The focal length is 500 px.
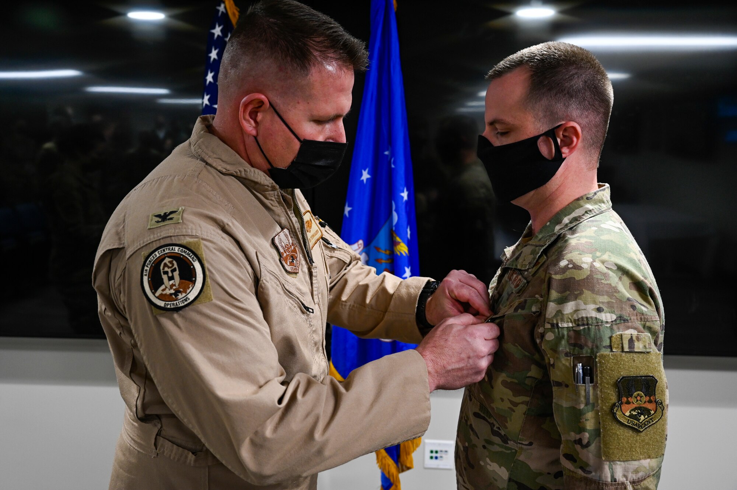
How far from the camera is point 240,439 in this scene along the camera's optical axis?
39.4 inches

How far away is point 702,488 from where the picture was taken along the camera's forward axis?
2.52 metres

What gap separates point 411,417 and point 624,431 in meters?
0.43

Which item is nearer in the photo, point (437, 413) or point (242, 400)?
point (242, 400)

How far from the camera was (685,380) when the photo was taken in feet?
8.24

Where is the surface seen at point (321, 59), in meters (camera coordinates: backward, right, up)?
(-1.26, -0.12, 0.46)

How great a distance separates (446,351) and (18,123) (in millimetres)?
2523

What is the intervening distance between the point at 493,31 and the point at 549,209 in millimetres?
1483

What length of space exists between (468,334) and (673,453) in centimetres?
202

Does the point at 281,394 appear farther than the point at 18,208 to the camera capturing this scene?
No

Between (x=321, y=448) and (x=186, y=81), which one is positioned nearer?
(x=321, y=448)

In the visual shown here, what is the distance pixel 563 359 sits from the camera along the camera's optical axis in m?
1.03

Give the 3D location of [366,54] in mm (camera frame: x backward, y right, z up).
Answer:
(-1366, -5, 516)

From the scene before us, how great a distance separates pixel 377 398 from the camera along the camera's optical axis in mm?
1098

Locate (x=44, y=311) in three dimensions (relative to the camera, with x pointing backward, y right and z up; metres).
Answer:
(-2.65, -1.70, -0.35)

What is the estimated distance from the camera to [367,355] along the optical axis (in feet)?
8.22

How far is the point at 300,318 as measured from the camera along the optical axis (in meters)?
1.29

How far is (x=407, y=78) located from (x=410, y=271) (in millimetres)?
967

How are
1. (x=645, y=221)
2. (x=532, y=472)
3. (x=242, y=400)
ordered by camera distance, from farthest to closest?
(x=645, y=221) → (x=532, y=472) → (x=242, y=400)

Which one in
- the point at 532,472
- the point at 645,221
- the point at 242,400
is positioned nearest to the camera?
the point at 242,400

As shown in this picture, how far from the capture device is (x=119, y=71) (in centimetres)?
255

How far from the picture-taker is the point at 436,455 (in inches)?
104

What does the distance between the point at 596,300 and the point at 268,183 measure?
32.2 inches
